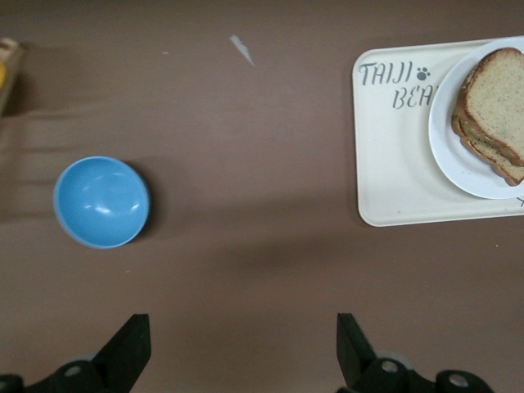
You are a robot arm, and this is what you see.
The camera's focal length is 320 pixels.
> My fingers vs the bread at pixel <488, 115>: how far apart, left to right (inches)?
Right: 12.1in
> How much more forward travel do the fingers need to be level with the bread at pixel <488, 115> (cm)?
26.8cm
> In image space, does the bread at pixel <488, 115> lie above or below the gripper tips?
Above
